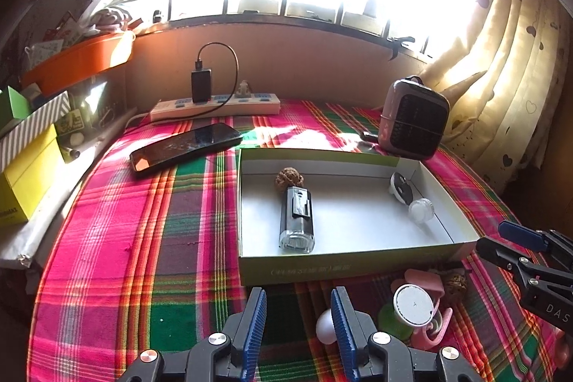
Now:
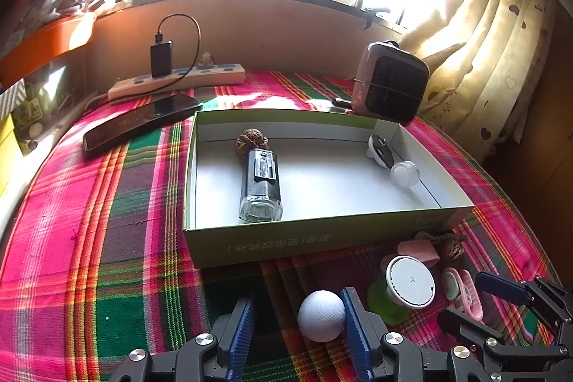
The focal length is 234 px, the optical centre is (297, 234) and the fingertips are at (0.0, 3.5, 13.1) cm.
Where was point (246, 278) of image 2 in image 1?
[283, 296]
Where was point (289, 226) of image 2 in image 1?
[319, 257]
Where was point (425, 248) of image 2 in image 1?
[430, 279]
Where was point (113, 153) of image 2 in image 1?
[162, 176]
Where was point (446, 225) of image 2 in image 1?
[454, 258]
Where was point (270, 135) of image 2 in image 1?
[305, 171]
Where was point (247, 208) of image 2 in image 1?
[286, 240]
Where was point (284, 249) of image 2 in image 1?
[314, 274]
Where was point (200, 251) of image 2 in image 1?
[250, 273]
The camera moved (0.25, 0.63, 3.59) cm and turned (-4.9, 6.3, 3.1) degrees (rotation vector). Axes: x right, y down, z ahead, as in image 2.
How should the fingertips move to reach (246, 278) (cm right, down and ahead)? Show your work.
Same point in image 1: (283, 296)
Lens distortion: too large to triangulate
Estimated depth ~ 13.5 cm
Right of the camera = (x - centre x) * depth / focal length = (246 - 297) * 13.5 / 234 = -2.9 cm
Down from the camera = (y - centre y) * depth / focal length = (278 - 234) * 13.5 / 234 = 2.5 cm
From the fingertips = (right, down, depth) - fingertips = (-2.9, 2.5, 13.5) - (0.0, 3.5, 13.1) = (-2.9, -1.0, 0.4) cm
Between the fingers? maybe
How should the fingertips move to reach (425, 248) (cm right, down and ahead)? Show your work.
Same point in image 1: (430, 279)
Lens distortion: too large to triangulate
Estimated depth ~ 15.0 cm
Right of the camera ~ 9.2 cm
Down from the camera ~ 1.0 cm
From the fingertips = (right, down, depth) - fingertips = (9.2, 1.0, 15.0) - (0.0, 3.5, 13.1) = (9.2, -2.5, 1.9) cm
Between the fingers? no
